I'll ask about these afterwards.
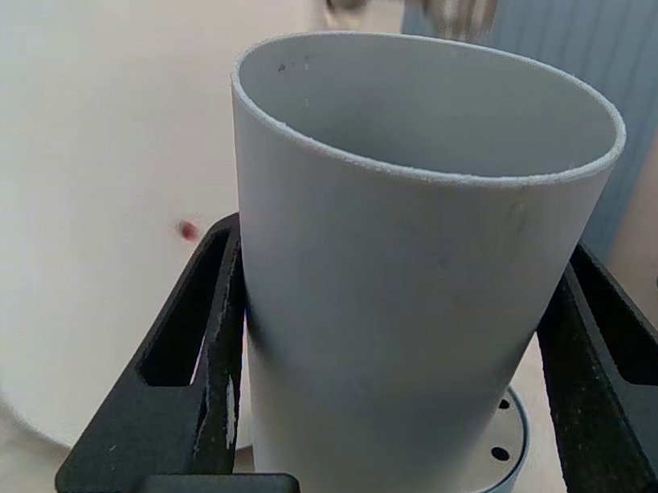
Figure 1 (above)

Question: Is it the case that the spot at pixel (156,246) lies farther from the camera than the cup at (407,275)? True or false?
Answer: True.

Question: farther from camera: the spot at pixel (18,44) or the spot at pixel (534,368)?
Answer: The spot at pixel (534,368).

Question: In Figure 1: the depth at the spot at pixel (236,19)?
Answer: ~18.1 centimeters.

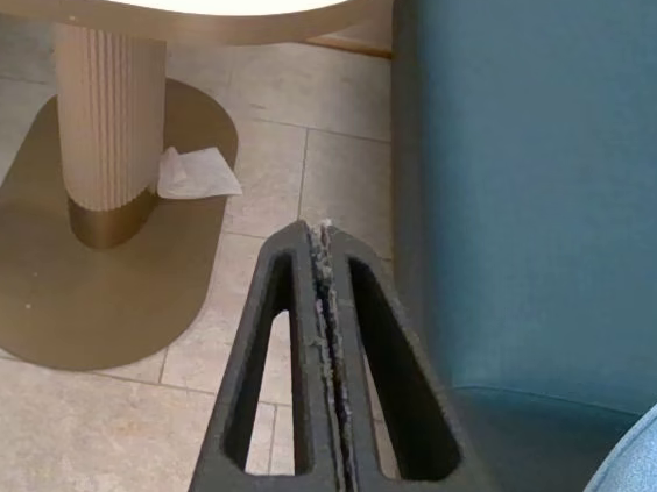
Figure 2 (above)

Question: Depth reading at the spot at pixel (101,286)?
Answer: ~114.5 centimeters.

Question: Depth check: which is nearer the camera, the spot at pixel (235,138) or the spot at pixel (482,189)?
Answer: The spot at pixel (482,189).

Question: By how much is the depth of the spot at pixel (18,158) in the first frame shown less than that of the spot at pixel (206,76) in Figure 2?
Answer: 135.7 centimeters.

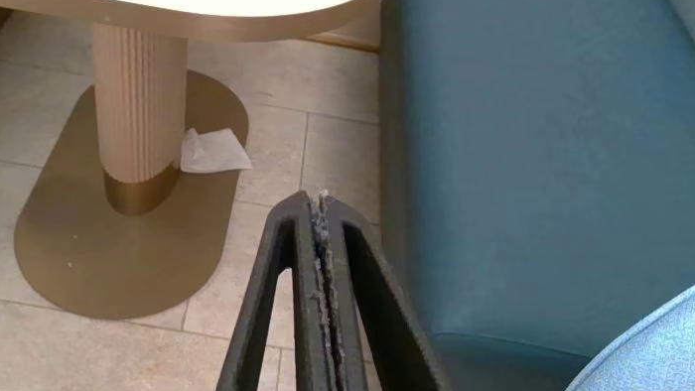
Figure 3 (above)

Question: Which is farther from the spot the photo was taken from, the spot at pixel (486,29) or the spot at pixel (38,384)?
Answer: The spot at pixel (486,29).

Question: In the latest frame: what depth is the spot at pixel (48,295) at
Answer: ~103.0 centimeters.

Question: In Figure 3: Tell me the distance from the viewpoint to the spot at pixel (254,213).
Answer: ~125.2 centimeters.

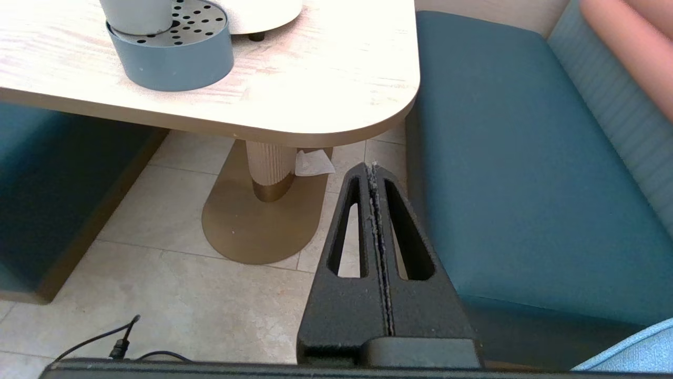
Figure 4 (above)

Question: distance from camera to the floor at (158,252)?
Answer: ~100.9 centimeters.

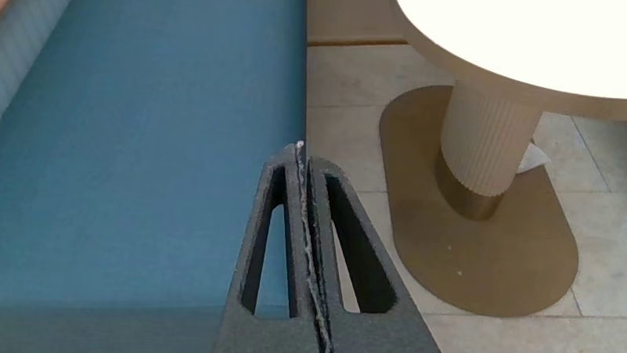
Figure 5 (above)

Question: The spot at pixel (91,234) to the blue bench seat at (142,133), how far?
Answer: ~19.0 centimeters.

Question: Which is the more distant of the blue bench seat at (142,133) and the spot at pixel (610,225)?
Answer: The spot at pixel (610,225).

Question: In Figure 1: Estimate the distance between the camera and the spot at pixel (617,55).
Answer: ~97.2 centimeters.

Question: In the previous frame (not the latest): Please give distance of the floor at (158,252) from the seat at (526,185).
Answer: ~100.0 centimeters.

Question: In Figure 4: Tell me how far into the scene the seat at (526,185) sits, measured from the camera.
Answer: ~74.1 centimeters.

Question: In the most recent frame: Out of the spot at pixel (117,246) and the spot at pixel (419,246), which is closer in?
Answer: The spot at pixel (117,246).

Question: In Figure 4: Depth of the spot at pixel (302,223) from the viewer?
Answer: ~110.9 centimeters.

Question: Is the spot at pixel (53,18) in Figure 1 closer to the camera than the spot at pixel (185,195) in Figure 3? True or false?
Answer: True.

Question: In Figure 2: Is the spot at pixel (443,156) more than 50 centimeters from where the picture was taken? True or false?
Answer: True.

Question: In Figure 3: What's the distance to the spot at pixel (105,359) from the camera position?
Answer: ~96.8 centimeters.

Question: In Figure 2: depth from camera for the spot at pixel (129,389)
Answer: ~103.6 centimeters.

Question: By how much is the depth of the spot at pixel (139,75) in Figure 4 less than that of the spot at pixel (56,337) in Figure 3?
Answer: 62.9 centimeters.

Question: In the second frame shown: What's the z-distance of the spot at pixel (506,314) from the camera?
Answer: ~70.8 centimeters.

